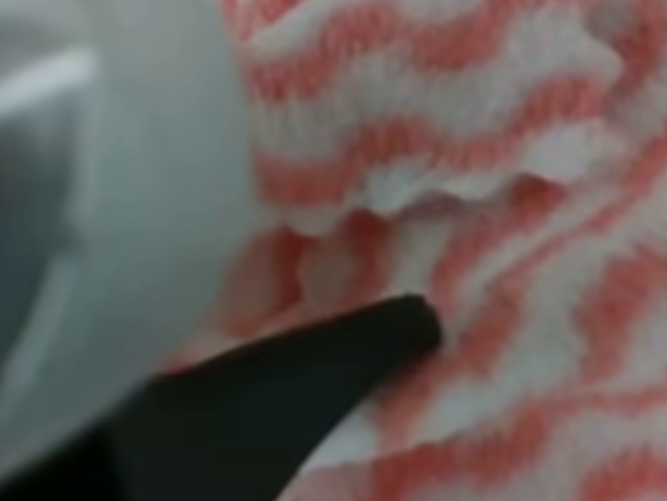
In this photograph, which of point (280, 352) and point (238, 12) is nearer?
point (280, 352)

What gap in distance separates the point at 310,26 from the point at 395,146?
1.9 centimetres

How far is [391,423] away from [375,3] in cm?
5.3

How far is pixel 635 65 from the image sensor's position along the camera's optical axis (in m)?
0.178

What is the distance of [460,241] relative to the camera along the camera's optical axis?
182 millimetres

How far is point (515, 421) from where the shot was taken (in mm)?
174

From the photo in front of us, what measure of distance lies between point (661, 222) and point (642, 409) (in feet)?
0.074

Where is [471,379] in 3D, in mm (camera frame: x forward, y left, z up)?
(171, -17, -16)

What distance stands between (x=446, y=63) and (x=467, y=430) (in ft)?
0.150

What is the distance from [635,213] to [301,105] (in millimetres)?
44

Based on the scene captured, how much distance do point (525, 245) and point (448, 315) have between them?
1.3 centimetres

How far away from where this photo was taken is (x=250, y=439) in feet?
0.440

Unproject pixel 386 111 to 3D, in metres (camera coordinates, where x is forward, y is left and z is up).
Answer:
(0.180, -0.007, 0.017)

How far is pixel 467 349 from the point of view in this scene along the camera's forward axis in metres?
0.172

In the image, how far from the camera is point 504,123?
0.580 ft

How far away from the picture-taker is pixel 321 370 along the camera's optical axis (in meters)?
0.148

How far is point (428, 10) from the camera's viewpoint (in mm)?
179

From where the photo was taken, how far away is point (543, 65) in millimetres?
176

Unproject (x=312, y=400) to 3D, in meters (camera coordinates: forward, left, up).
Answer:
(0.145, 0.002, -0.015)
